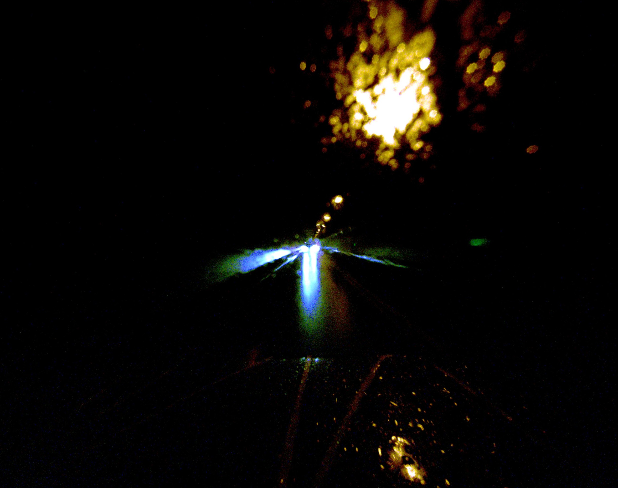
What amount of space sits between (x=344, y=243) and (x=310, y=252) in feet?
28.9

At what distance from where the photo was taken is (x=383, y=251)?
20.6 meters

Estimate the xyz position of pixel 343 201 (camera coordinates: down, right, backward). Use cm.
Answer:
(-345, 256, -1667)

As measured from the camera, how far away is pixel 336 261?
20.7m

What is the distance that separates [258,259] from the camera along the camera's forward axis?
46.1 ft

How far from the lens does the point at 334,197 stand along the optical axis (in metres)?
15.2

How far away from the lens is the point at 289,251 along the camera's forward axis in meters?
33.3

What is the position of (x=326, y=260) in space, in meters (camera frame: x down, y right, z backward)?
(1.47, 1.78, -23.17)

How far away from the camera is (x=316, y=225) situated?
1528 inches

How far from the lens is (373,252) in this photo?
24016 millimetres

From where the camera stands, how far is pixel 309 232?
66290mm

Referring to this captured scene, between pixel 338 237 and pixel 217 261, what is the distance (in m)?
48.3

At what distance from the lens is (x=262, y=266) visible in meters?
14.7

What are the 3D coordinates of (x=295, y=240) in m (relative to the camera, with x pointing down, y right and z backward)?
(-1.32, -3.28, -49.11)
